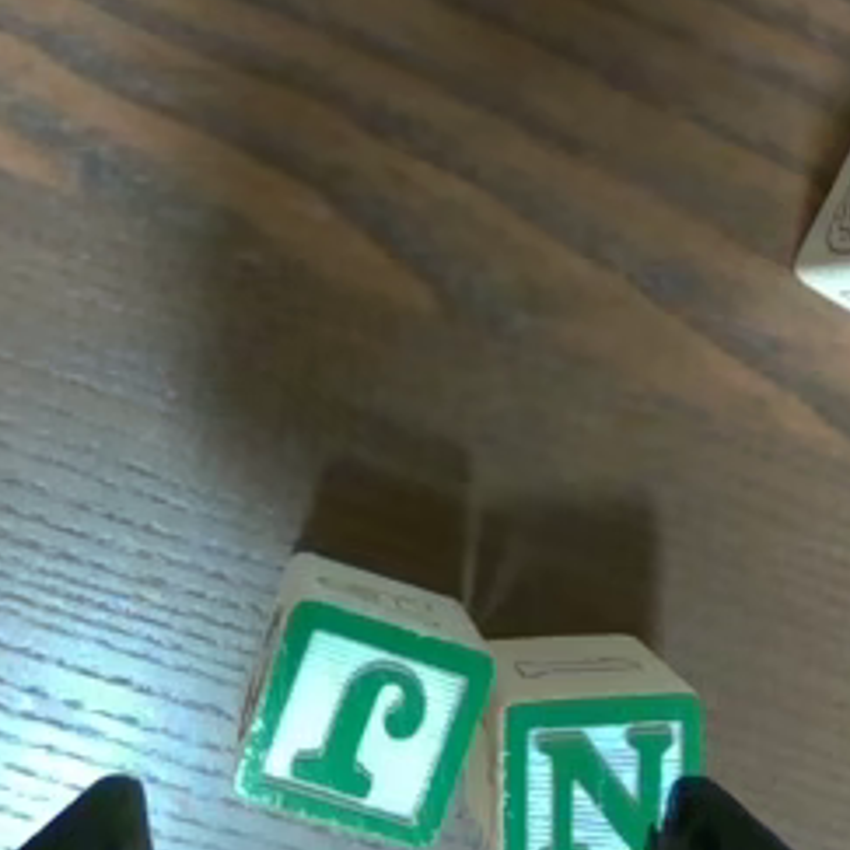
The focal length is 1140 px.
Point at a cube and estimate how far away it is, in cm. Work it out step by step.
Location: (372, 673)
Endpoints: (328, 822), (401, 585)
Size in pixels = sqrt((401 - 328)^2 + (822 - 585)^2) = 248 px
Real size ≈ 3.5 cm
Distance = focal length * real size / size in pixels = 1140 * 3.5 / 248 = 16.1 cm
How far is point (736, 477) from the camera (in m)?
0.192
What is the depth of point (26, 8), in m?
0.172
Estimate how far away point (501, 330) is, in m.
0.185
